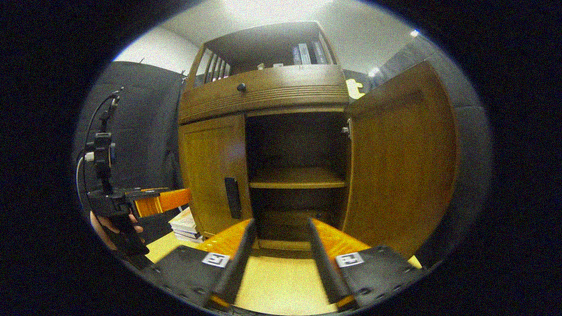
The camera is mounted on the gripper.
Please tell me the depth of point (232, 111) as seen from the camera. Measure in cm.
35.5

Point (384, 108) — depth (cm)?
15.2

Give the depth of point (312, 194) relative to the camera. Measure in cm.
70.3

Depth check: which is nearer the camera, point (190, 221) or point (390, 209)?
point (390, 209)

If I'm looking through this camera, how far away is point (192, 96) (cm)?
36.9

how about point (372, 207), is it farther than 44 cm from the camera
no

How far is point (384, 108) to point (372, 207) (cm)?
18.9

